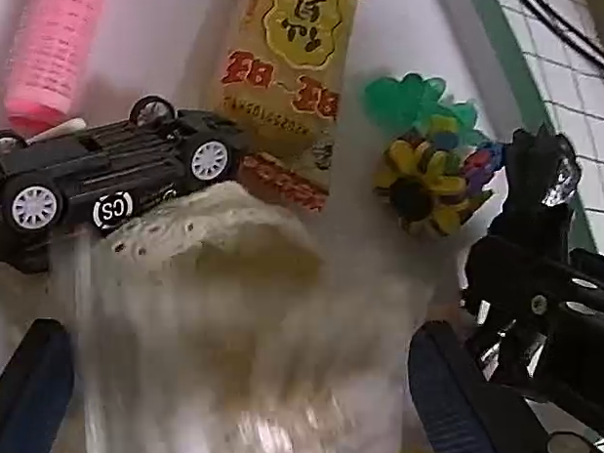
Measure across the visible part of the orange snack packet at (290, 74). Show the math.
True size ≈ 4.1 cm
Endpoints: (223, 60), (340, 85)
Size in pixels = sqrt((340 - 223)^2 + (85 - 60)^2) = 120 px
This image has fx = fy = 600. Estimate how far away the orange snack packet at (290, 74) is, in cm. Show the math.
Depth = focal length * true size / size in pixels = 600 * 4.1 / 120 = 20.5 cm
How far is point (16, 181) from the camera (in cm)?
12.1
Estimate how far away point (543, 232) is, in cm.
17.3
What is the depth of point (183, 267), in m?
0.126
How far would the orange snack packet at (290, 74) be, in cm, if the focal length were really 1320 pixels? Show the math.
Depth = focal length * true size / size in pixels = 1320 * 4.1 / 120 = 45.1 cm
